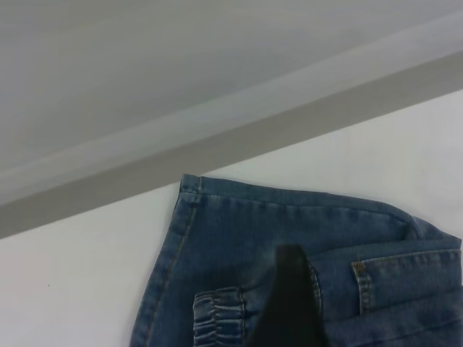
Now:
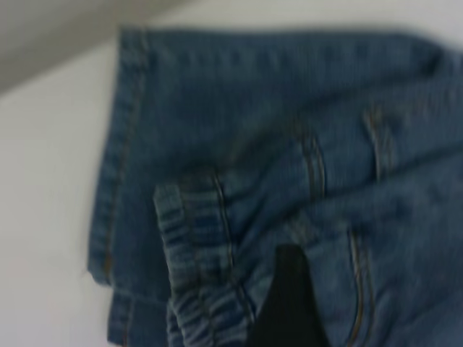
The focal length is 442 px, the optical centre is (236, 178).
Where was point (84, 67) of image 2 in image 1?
[153, 200]
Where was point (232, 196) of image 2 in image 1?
[251, 311]
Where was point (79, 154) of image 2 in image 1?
[137, 263]
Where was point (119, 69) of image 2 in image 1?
[178, 204]
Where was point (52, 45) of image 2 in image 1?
[132, 181]
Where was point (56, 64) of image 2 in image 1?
[133, 195]
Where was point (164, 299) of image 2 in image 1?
out of view
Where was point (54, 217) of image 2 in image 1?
[107, 311]
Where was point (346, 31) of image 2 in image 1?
[345, 198]
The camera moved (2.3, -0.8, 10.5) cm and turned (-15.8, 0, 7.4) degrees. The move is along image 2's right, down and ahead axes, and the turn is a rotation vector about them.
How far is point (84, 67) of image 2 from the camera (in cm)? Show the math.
Same point in image 1: (153, 200)
Lens distortion: small
Without the rotation = (153, 200) rotated by (15.8, 0, -7.4) degrees = (147, 88)
Parallax in x = 147 - 84 = 63 px
Pixels from centre = 147 - 236 = -89 px
Depth = (focal length · move right - pixels from centre · move ahead) / parallax = (442 · 2.3 - (-89) · 10.5) / 63 = (1016.6 - (-934.5)) / 63 = 1951.1 / 63 = 31.0 cm
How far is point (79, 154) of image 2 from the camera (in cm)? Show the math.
Same point in image 1: (137, 263)
Lens distortion: small
Without the rotation = (137, 263) rotated by (15.8, 0, -7.4) degrees = (143, 152)
Parallax in x = 143 - 79 = 64 px
Pixels from centre = 143 - 236 = -93 px
Depth = (focal length · move right - pixels from centre · move ahead) / parallax = (442 · 2.3 - (-93) · 10.5) / 64 = (1016.6 - (-976.5)) / 64 = 1993.1 / 64 = 31.1 cm
